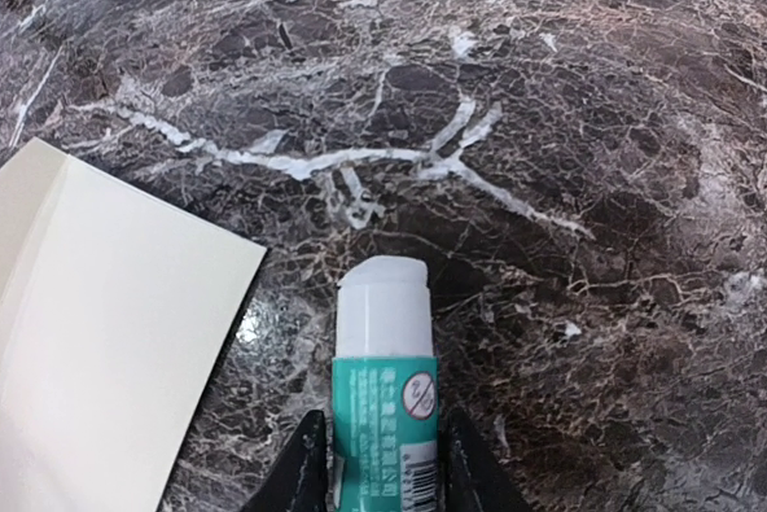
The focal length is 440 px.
Which piece, right or left, would the small white cap @ (x=385, y=322) land in if the picture were sliced top to bottom at a point between the envelope and the small white cap @ (x=385, y=322)? Answer: right
In a sideways sweep starting at the far left edge of the camera view, does the gripper line up with the envelope after or before its current spot? Answer: before
